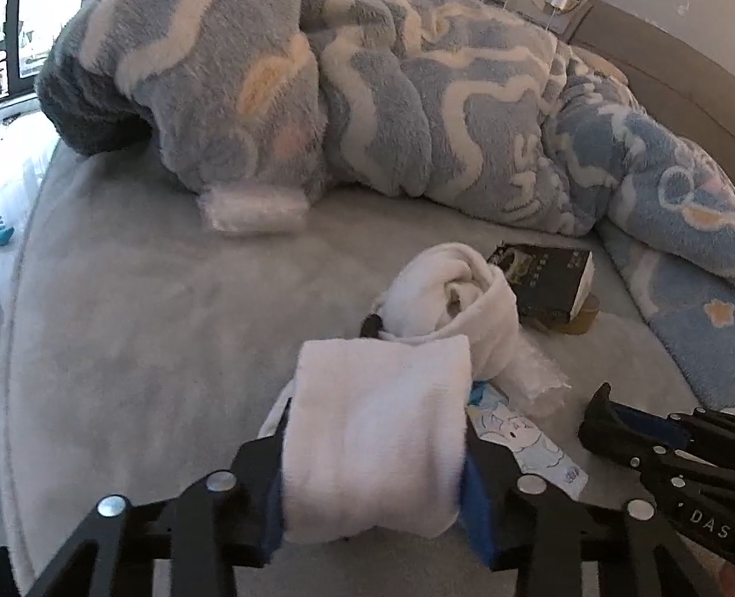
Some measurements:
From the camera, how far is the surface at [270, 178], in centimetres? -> 21.3 centimetres
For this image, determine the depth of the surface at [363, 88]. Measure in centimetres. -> 22.0 centimetres
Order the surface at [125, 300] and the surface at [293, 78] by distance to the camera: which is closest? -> the surface at [125, 300]
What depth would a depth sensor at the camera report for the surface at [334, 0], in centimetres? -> 20.9 centimetres
